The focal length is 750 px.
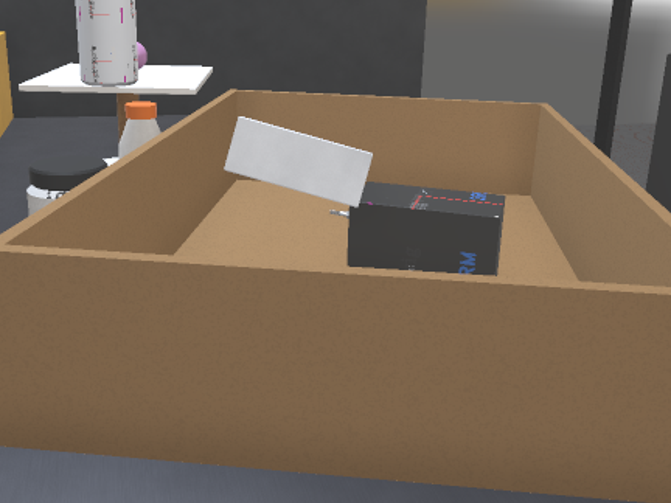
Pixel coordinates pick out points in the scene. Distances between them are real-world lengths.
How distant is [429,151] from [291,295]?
0.599 m

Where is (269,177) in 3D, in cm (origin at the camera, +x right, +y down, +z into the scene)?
(-4.5, -5.0, 50.7)

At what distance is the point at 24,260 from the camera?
39.5 centimetres

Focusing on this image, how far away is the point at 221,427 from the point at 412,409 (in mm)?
105

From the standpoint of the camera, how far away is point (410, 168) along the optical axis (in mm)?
960

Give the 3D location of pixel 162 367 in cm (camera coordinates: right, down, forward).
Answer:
(-9.3, 6.2, 40.9)

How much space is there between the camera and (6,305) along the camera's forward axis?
0.405m

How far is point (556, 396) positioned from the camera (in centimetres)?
39.4

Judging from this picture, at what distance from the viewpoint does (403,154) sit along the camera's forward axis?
3.133 feet

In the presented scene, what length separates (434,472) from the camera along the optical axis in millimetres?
417

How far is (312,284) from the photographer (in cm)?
38.5

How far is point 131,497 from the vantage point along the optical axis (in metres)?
0.400

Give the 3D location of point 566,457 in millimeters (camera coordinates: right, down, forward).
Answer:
(122, 108, 406)

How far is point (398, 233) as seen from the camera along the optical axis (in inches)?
25.24
